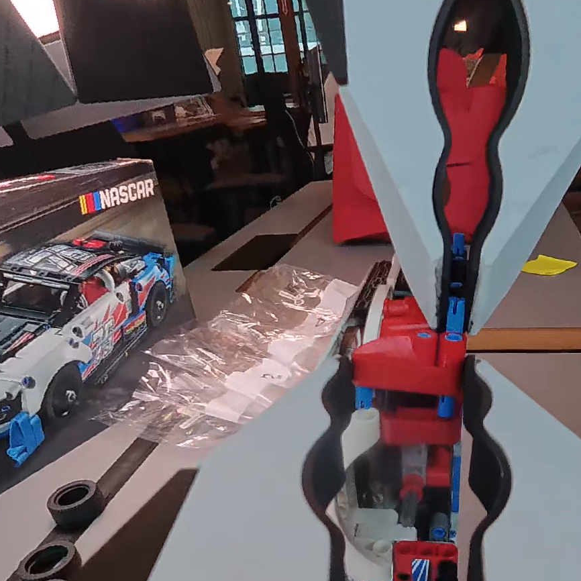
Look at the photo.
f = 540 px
- point (447,405) or point (245,249) in front: Point (447,405)
- the beam located at (456,278) depth: 150 mm
- camera depth of point (184,445): 591 mm
- depth at point (146,372): 658 mm
- point (281,123)–point (447,405) distance: 3475 mm
- Distance (point (27,136), the beam located at (456,278)): 644 mm
- extra camera distance point (281,123) compared to point (471,289): 3351 mm
- point (27,136) camera depth: 698 mm
